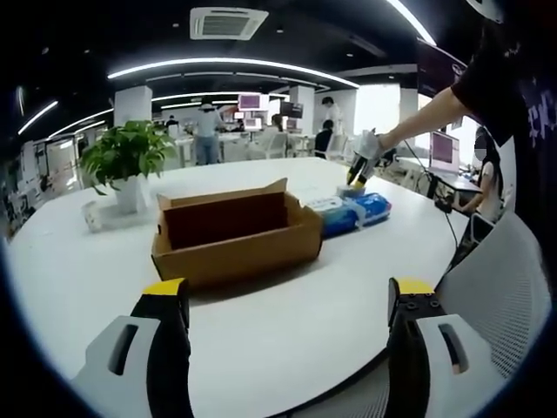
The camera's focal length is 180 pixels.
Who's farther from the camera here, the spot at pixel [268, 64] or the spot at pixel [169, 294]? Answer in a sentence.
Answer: I think the spot at pixel [268, 64].
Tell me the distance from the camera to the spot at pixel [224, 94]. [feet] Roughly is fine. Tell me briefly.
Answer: Roughly 18 feet.
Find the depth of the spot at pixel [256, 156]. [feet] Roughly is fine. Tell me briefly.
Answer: 10 feet.
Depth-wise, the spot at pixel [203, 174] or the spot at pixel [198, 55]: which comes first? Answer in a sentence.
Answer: That's the spot at pixel [203, 174].
